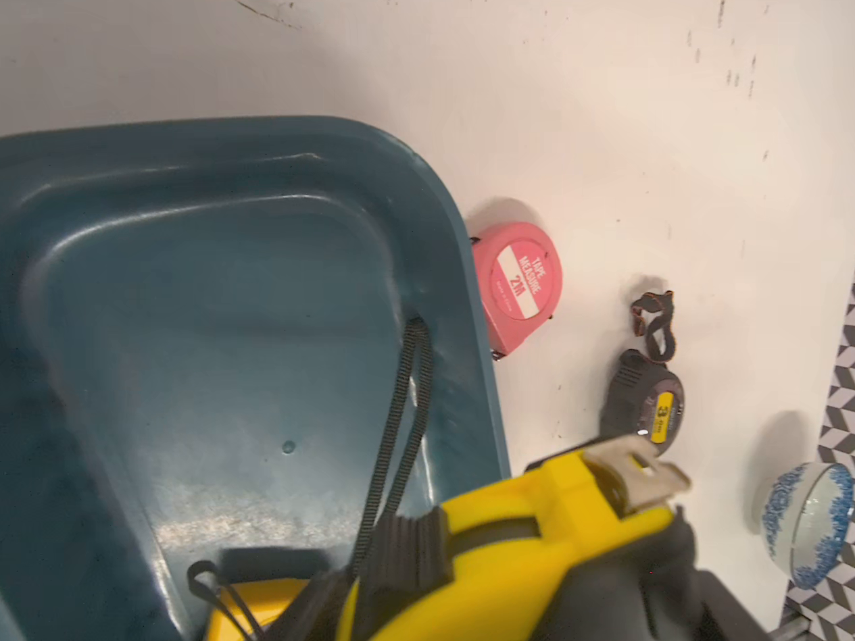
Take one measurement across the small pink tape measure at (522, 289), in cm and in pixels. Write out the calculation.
True size ≈ 6.2 cm
Edges: (509, 223), (531, 333)
Apparent size = sqrt((531 - 509)^2 + (333 - 223)^2) = 112 px
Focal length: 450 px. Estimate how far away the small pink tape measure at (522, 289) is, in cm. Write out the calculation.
Depth = focal length * true size / apparent size = 450 * 6.2 / 112 = 24.9 cm
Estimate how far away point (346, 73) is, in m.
0.217
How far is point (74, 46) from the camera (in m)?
0.167
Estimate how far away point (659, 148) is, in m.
0.342
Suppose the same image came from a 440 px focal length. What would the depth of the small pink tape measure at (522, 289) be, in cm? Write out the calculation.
Depth = focal length * true size / apparent size = 440 * 6.2 / 112 = 24.4 cm
